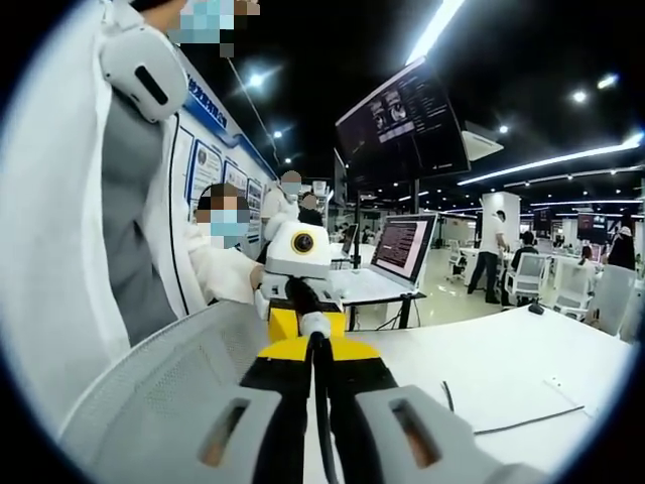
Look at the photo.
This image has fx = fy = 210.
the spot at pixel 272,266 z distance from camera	24.4 centimetres
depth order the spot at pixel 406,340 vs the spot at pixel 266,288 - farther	the spot at pixel 406,340
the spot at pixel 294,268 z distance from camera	24.9 centimetres
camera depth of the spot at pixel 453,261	384.0 centimetres
